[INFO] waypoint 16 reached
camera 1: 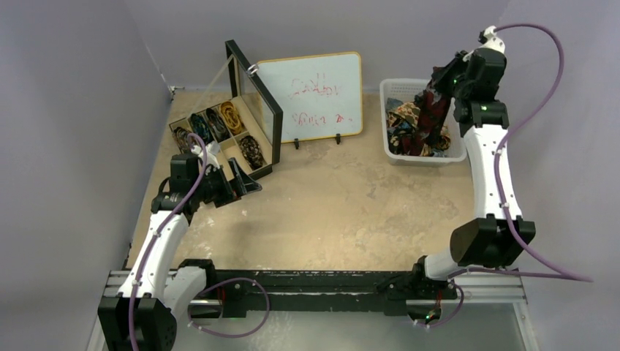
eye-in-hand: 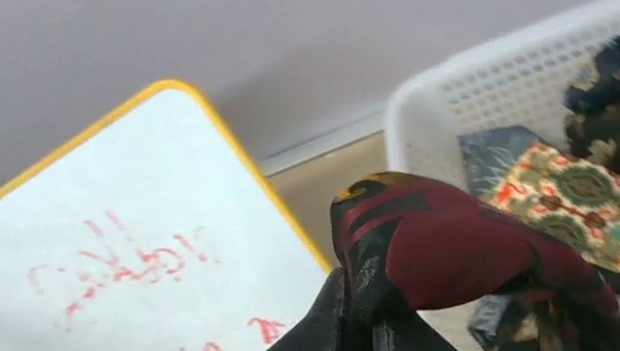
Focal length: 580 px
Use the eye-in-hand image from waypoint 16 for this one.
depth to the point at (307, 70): 0.53 metres
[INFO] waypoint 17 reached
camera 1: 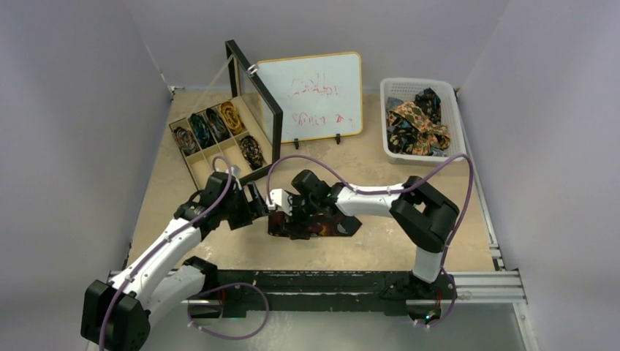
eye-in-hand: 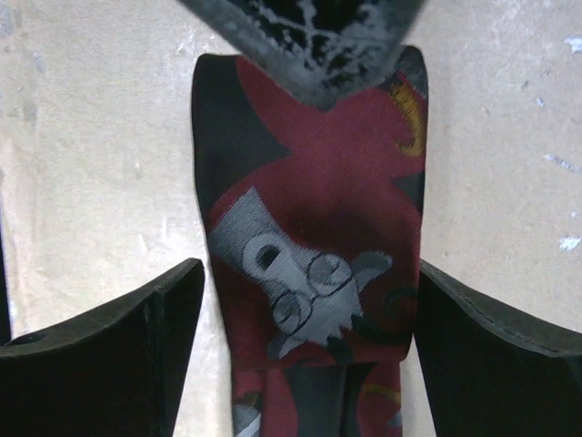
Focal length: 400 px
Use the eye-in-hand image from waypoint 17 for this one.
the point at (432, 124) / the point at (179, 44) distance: 0.10 metres
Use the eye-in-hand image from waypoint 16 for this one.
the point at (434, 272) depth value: 0.12 metres
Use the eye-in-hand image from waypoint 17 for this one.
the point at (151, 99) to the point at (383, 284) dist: 0.11 metres
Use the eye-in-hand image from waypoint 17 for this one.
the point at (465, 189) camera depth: 0.14 metres
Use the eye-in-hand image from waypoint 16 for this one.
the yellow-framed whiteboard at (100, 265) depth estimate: 0.49 metres
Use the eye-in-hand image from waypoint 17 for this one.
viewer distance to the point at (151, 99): 0.16 metres
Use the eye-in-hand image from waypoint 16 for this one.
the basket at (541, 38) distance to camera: 0.44 metres
